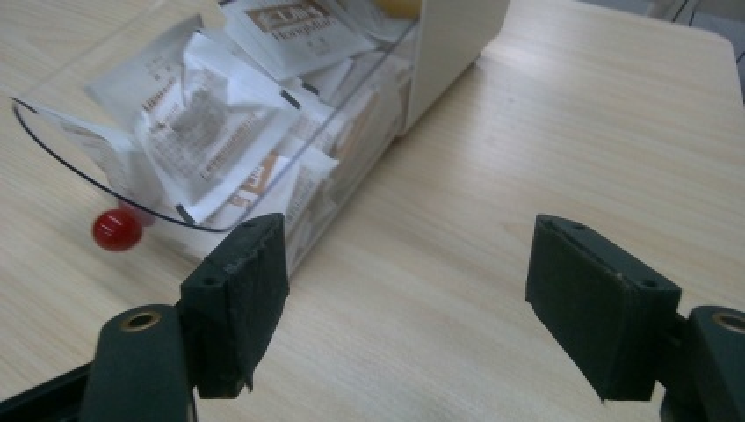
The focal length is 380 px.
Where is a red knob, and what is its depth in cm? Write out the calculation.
Pixel: (116, 229)
Opposite edges: (117, 208), (117, 250)
Apparent size = 250 − 208 = 42 px
True size ≈ 1.7 cm
Depth = focal length × true size ÷ apparent size = 380 × 1.7 ÷ 42 = 15.4 cm
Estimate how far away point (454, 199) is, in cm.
21.5
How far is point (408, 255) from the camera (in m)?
0.190
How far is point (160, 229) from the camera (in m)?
0.166
